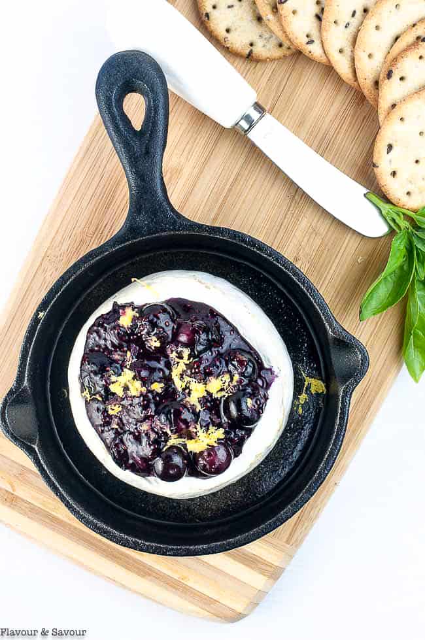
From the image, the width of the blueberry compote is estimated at 90 mm.
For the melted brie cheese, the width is 113 mm.
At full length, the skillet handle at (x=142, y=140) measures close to 90 mm.
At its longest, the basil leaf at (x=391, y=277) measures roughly 53 mm.
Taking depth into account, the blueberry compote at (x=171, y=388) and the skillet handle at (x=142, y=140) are 123 mm apart.
